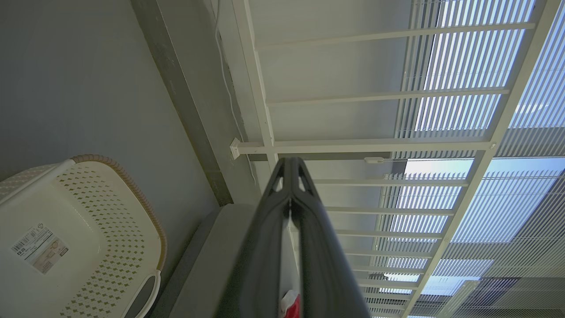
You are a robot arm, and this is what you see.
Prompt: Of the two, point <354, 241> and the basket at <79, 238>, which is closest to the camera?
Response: The basket at <79, 238>.

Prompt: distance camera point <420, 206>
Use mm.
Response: Roughly 1045 mm.

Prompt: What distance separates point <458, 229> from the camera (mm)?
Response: Roughly 1175 mm.

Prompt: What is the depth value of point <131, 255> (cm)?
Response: Roughly 43.1 cm.

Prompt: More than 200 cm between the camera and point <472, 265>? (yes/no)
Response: No.

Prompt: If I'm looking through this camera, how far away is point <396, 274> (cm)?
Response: Roughly 142.2 cm.

